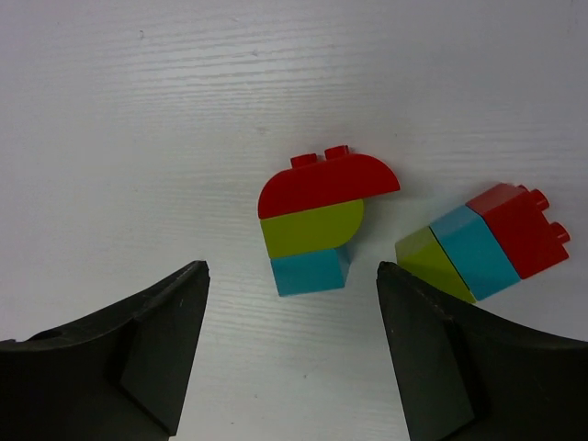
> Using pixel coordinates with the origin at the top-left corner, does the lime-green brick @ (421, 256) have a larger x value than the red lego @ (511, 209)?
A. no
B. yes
A
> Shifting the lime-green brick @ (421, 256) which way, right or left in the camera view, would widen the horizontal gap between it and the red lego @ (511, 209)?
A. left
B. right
A
